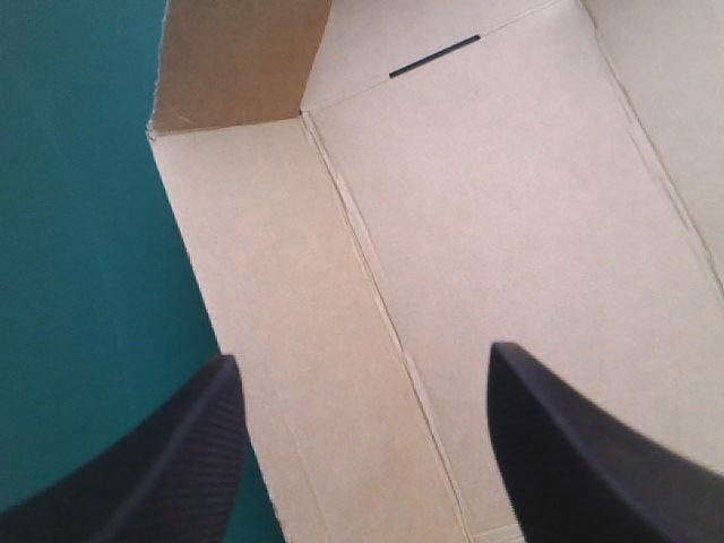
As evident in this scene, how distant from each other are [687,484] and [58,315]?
0.386 metres

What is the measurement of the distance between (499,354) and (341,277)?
0.764 feet

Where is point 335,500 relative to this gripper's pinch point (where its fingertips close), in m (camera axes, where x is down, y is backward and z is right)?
(0.101, -0.170, -0.013)

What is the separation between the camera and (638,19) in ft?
1.103

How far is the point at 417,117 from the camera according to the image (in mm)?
351

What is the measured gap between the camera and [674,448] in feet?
0.998

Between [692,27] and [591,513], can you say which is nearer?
[591,513]

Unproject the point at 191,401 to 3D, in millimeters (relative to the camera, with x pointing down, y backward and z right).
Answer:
(27, -96, -28)

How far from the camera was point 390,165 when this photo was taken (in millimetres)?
349

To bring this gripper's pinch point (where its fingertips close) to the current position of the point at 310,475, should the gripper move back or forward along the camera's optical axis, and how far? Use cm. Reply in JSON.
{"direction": "forward", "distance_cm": 16.8}

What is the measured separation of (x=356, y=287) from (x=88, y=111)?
0.734ft

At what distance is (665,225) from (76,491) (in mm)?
325

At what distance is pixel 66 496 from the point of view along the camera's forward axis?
71mm

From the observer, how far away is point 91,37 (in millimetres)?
395

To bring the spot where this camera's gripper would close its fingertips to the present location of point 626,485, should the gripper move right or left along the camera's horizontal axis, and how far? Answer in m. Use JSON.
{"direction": "right", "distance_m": 0.030}

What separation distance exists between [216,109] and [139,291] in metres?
0.134

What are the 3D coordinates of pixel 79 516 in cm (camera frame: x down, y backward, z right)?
(3.2, -6.6, -3.2)

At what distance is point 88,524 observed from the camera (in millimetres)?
64

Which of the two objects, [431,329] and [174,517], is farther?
[431,329]

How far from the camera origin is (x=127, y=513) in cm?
6.7

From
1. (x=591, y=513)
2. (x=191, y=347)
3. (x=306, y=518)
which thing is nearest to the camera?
(x=591, y=513)

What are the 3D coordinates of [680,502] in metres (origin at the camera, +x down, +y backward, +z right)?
(0.029, -0.062, 0.036)

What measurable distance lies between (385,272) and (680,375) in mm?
171

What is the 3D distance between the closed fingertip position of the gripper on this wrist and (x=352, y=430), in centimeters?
20.5

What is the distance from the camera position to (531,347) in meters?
0.323

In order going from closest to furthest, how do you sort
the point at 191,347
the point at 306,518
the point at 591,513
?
the point at 591,513
the point at 306,518
the point at 191,347

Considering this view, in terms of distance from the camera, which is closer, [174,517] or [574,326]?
[174,517]
